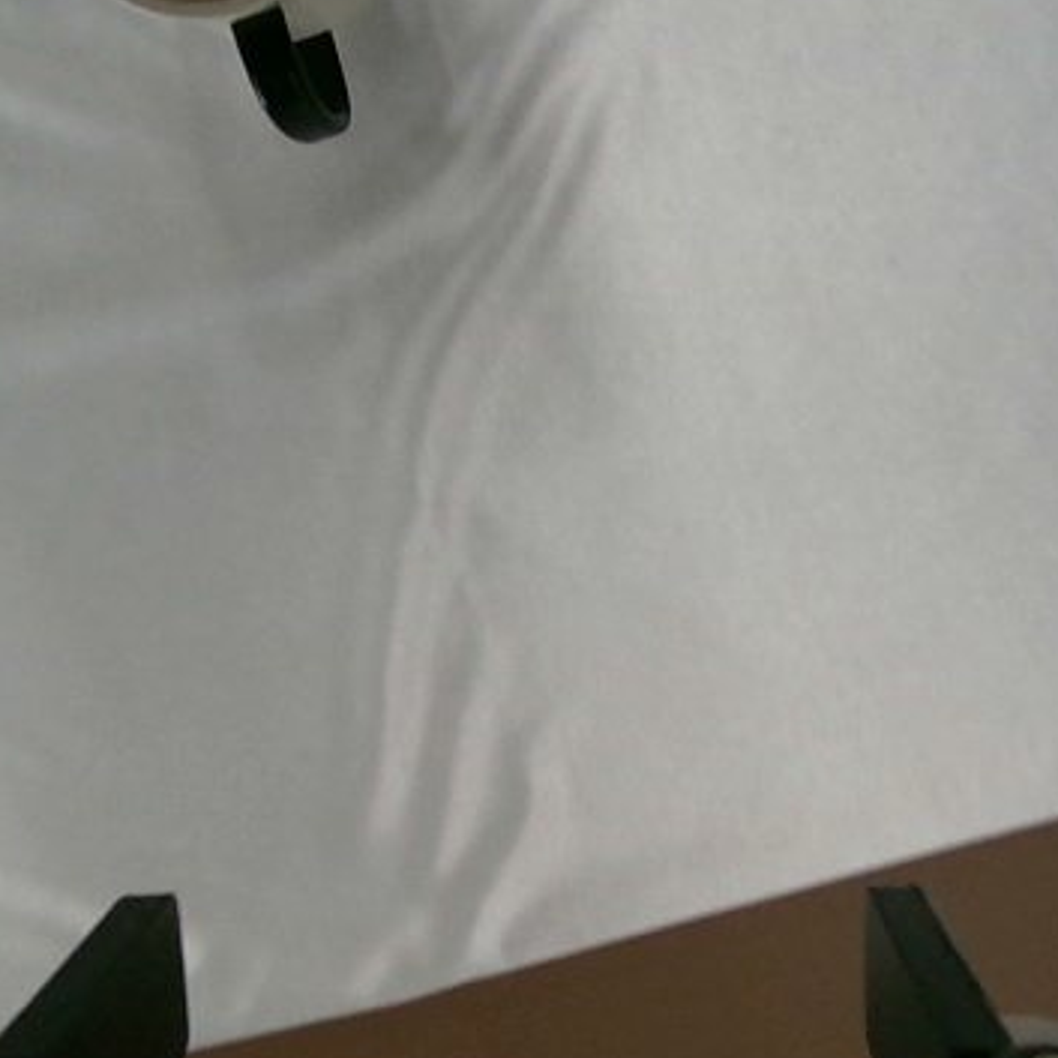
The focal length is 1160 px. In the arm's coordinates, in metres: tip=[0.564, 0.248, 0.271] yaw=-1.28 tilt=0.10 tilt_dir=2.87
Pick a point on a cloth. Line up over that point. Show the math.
Cloth: pixel (687, 364)
Spot straight below the gripper: (607, 496)
Offset right in the picture ≈ 0.029 m
Offset up in the picture ≈ 0.049 m
Picture right, in the arm's axes = (cos(yaw), sin(yaw)) = (cos(-1.28), sin(-1.28)) = (0.287, -0.958)
Picture up, in the arm's axes = (-sin(yaw), cos(yaw)) = (0.958, 0.287)
Move = offset right × picture right + offset up × picture up = 0.029 × (0.287, -0.958) + 0.049 × (0.958, 0.287) = (0.055, -0.014) m
New position = tip + move = (0.564, 0.248) + (0.055, -0.014) = (0.619, 0.234) m
Length of the move = √(0.055² + (-0.014)²) = 0.057 m
Already lined up (within 0.02 m)? 0.057 ≥ 0.02, so no
